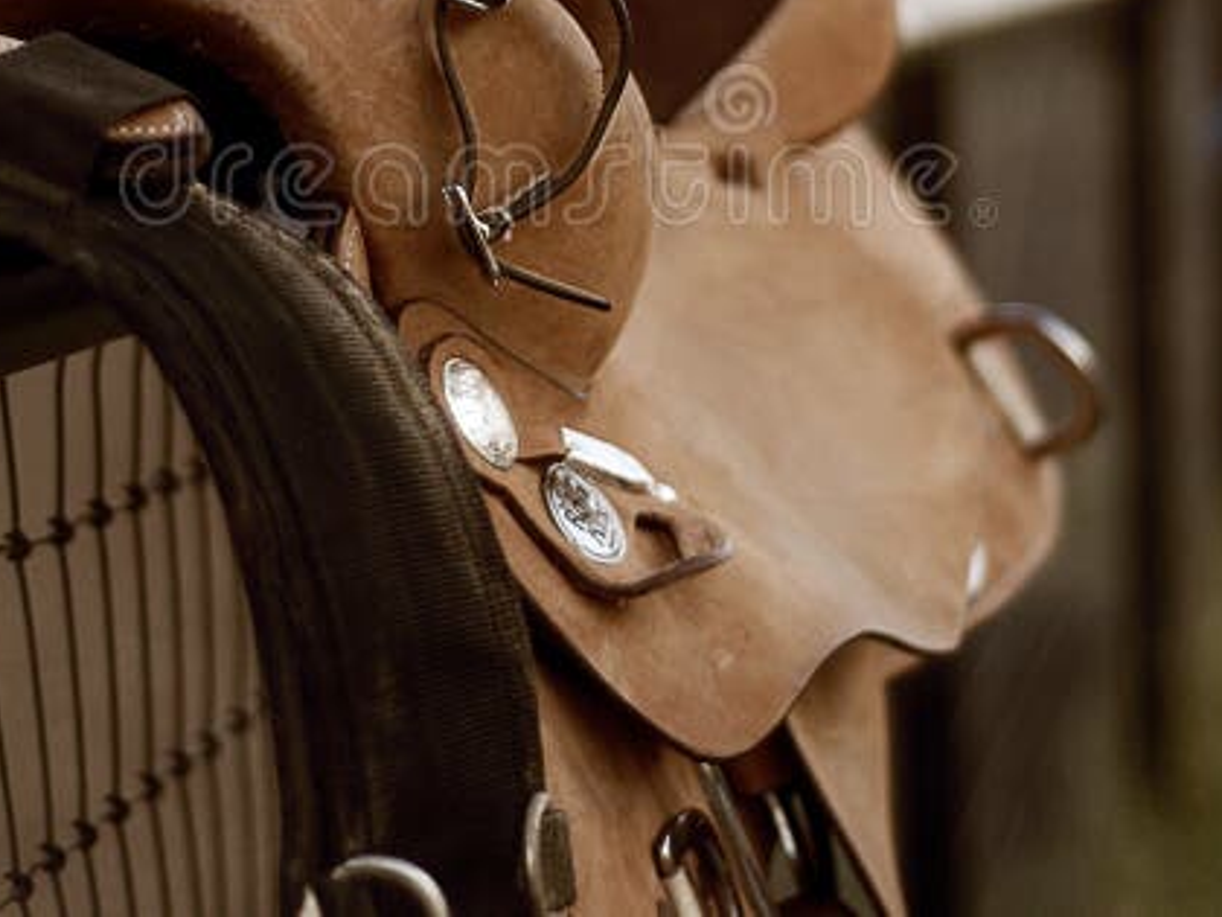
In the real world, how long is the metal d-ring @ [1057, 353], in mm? 76 millimetres
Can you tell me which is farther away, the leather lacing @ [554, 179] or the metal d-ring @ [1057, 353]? The metal d-ring
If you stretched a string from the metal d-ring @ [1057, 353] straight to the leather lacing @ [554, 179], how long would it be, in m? 0.545 metres
